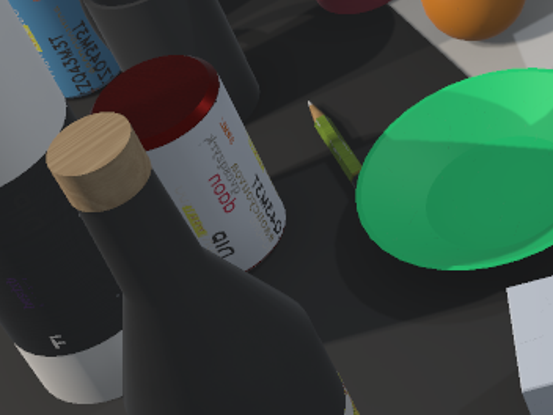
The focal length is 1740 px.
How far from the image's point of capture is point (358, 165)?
3.224 feet

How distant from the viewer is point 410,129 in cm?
97.0

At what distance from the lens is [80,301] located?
0.886m

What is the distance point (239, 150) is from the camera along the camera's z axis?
928mm

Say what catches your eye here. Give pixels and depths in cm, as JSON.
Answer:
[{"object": "bottle", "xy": [241, 400], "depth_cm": 62.0}, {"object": "pencil", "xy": [336, 145], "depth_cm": 100.0}]

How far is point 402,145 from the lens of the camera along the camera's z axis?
966 mm

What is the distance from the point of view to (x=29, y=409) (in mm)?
950

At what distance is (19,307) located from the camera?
88.6 centimetres
